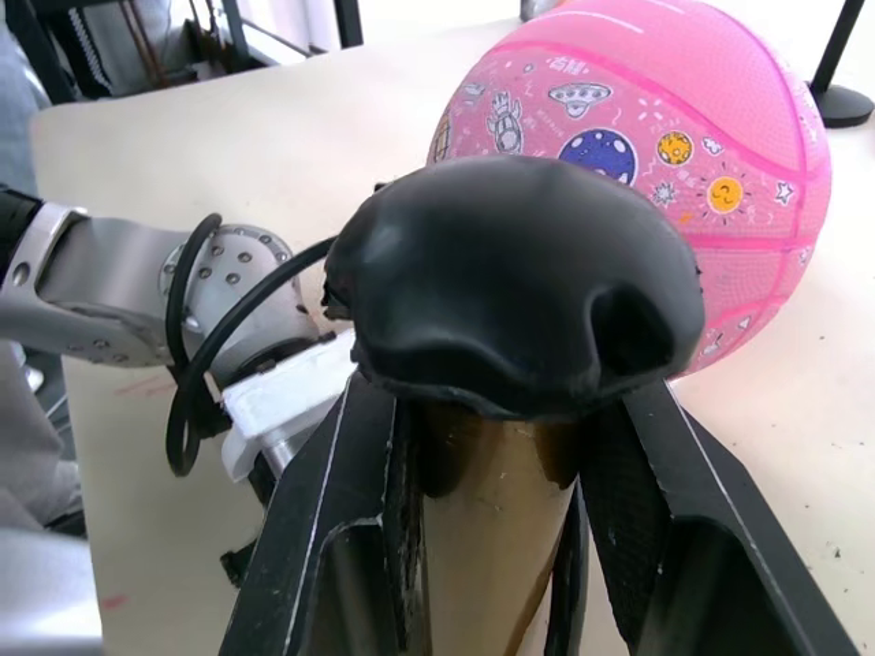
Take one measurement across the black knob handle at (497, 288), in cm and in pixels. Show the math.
Real span ≈ 4.5 cm
Edge pixels: (328, 288), (700, 288)
Apparent span = 700 - 328 = 372 px
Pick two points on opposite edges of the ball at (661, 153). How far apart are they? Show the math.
Real span ≈ 15.3 cm
Edge pixels: (511, 32), (804, 268)
Apparent span = sqrt((804 - 511)^2 + (268 - 32)^2) = 376 px
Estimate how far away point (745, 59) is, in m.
0.19
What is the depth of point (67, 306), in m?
0.21
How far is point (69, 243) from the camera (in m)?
0.22
